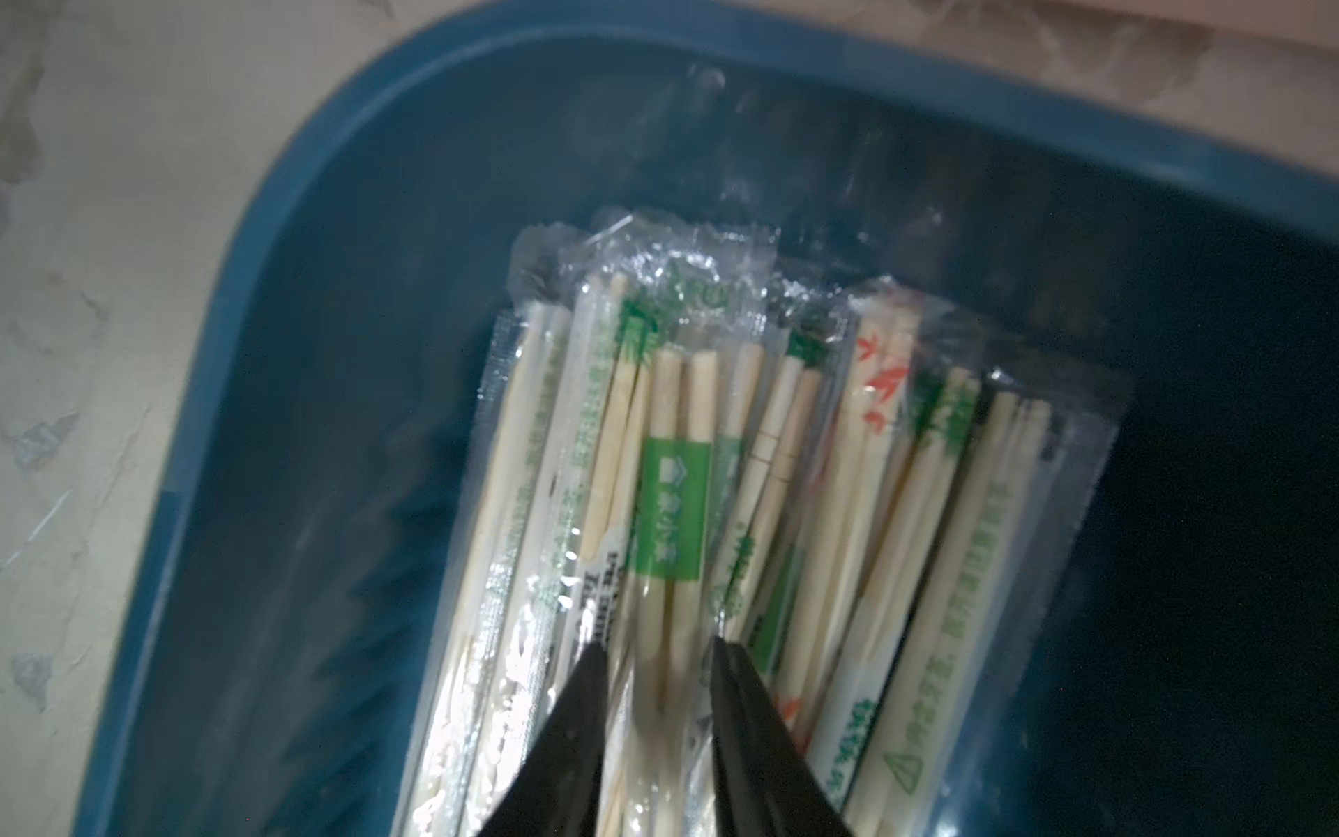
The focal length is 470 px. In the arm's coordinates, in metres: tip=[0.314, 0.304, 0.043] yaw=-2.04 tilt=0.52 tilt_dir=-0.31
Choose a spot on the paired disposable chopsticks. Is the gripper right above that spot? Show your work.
Paired disposable chopsticks: pixel (834, 508)
Spot straight below the gripper: (665, 671)
Offset right in the picture ≈ 0.036 m
Offset up in the picture ≈ 0.032 m
Picture right, in the arm's axes = (cos(yaw), sin(yaw)) = (cos(-2.04), sin(-2.04)) = (-0.452, -0.892)
Picture up, in the arm's axes = (-sin(yaw), cos(yaw)) = (0.892, -0.452)
Move = offset right × picture right + offset up × picture up = 0.036 × (-0.452, -0.892) + 0.032 × (0.892, -0.452) = (0.012, -0.047) m
Goal = tip + move = (0.314, 0.304) + (0.012, -0.047) = (0.326, 0.257) m
Length of the move = √(0.012² + (-0.047)²) = 0.049 m
Lined up (within 0.02 m)? 0.049 ≥ 0.02, so no
